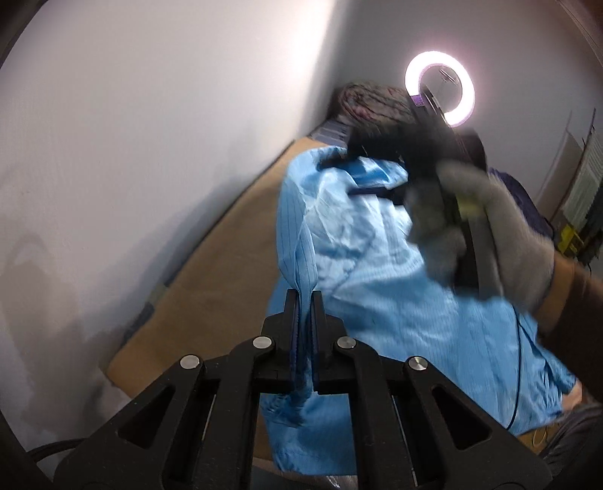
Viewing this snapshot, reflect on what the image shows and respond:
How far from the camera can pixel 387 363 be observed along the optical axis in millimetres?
69

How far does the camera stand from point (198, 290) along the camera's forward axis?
229mm

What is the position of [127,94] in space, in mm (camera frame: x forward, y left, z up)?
(107, 122, 104)

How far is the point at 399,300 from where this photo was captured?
28.2 centimetres

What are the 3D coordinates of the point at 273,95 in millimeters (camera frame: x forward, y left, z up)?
(371, 48, 269)

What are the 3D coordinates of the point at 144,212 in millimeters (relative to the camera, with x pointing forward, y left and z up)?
(180, 143, 26)

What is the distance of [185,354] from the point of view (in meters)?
0.18

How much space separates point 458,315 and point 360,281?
0.558ft

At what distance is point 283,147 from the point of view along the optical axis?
568mm

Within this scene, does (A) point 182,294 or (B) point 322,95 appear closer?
(A) point 182,294

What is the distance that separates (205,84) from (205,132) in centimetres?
5.8

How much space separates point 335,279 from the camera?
0.933 feet

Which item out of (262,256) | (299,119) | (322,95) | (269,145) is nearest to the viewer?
(262,256)

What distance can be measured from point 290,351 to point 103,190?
0.548 feet

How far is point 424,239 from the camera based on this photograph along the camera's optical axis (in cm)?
20.7

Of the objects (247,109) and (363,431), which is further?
(247,109)

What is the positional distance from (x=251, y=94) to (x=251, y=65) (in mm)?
51

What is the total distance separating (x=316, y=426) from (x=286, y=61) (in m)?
0.54

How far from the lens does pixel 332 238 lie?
0.33m

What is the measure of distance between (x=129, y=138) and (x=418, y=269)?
0.39m

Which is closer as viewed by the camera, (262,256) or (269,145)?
(262,256)

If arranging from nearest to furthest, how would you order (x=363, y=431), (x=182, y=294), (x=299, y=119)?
(x=363, y=431)
(x=182, y=294)
(x=299, y=119)

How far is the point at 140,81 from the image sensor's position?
0.365 ft
